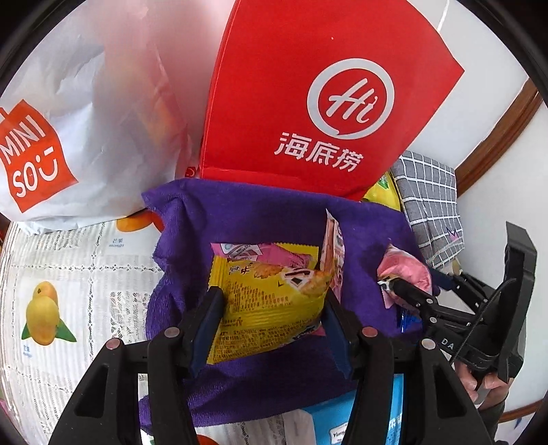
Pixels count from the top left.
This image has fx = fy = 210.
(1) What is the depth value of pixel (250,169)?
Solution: The depth is 20.1 cm.
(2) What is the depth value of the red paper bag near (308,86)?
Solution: The depth is 12.7 cm.
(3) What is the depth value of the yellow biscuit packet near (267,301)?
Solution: The depth is 9.8 cm.
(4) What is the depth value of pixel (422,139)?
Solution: The depth is 32.5 cm.
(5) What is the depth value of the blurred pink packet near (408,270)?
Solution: The depth is 19.4 cm.
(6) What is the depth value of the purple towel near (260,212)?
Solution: The depth is 22.7 cm.
